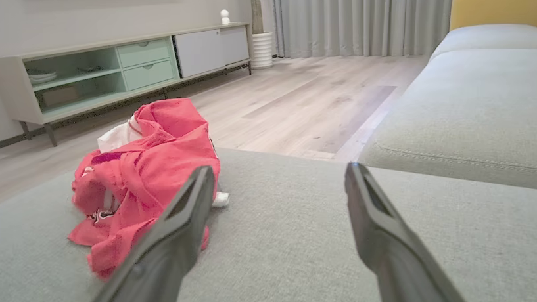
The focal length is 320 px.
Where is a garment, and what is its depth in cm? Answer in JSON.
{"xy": [143, 175], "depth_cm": 33.1}
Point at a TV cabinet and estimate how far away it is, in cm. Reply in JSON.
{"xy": [116, 69], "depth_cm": 203.5}
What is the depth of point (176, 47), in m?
2.36
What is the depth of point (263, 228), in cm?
31.7
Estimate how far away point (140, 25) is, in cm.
247.1
